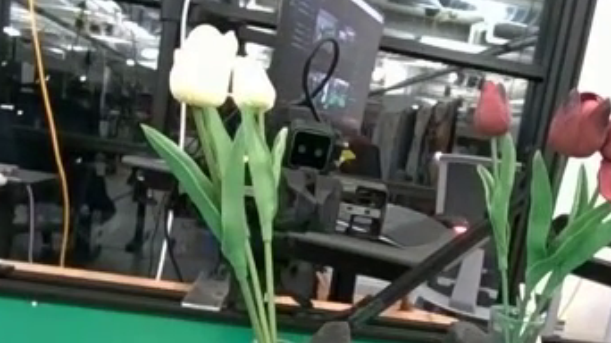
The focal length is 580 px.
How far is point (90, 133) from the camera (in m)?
3.43
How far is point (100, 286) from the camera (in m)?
0.79
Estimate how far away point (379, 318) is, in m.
0.83
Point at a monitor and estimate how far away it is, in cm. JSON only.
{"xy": [327, 11], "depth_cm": 131.7}
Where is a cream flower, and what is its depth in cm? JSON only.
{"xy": [204, 58], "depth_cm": 31.7}
